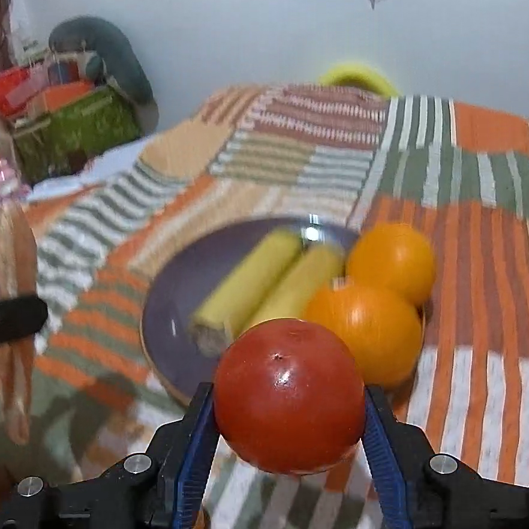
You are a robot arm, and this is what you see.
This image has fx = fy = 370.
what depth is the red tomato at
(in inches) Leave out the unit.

3.8

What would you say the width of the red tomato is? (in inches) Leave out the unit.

1.7

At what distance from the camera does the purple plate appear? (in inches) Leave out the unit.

10.7

